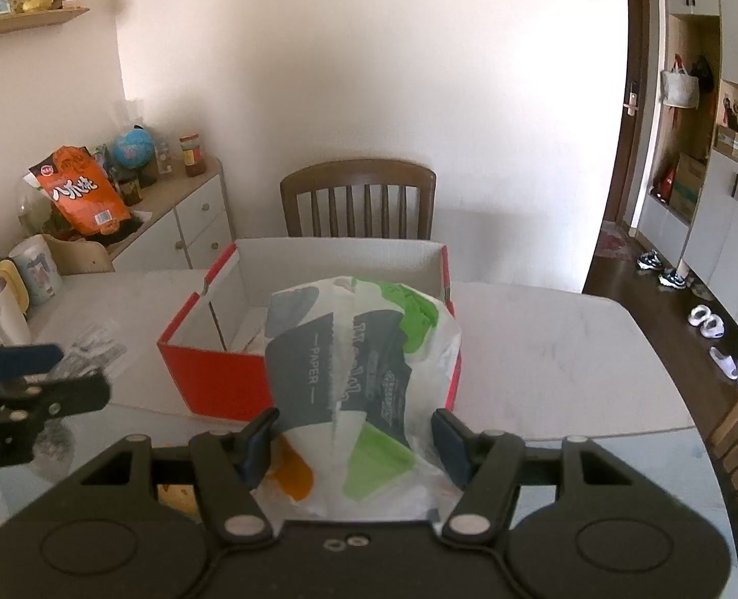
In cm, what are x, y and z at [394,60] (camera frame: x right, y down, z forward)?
(7.5, -67.7, 92.1)

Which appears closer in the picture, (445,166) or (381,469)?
(381,469)

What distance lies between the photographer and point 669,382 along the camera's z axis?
1.282ft

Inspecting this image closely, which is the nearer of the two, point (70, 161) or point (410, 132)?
point (70, 161)

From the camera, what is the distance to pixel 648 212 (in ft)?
7.280

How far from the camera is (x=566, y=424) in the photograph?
35.7 centimetres

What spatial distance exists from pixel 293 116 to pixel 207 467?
1.157 meters

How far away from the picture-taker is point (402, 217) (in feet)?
3.803

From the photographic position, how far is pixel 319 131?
1.069 meters

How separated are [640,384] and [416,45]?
979mm

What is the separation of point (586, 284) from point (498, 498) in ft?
7.565

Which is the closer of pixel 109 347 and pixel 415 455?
pixel 415 455

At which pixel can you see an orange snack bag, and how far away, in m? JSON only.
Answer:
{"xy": [80, 191], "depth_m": 0.595}

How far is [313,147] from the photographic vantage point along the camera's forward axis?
110.1 centimetres

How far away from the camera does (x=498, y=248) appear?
1.232m

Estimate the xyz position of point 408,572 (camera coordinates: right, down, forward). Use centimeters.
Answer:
(0.6, 3.9, 4.4)

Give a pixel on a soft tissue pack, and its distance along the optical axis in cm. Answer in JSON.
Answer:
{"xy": [347, 367], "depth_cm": 11.7}

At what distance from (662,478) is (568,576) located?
40.5 centimetres

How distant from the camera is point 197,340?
0.389m
